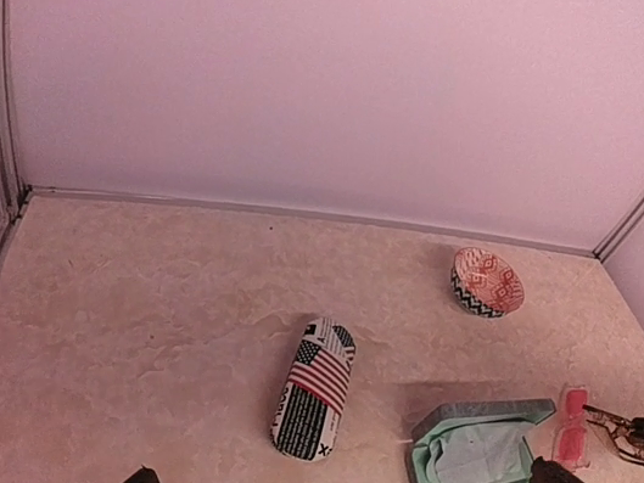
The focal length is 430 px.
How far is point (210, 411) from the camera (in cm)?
38.6
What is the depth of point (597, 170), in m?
0.718
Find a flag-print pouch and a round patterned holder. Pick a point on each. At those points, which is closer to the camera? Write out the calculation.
Flag-print pouch: pixel (307, 420), depth ≈ 37.4 cm
Round patterned holder: pixel (488, 287), depth ≈ 62.6 cm
Comparison: 37.4 < 62.6
Answer: flag-print pouch
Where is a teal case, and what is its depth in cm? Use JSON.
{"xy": [453, 415], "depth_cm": 37.0}
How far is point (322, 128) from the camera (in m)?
0.546
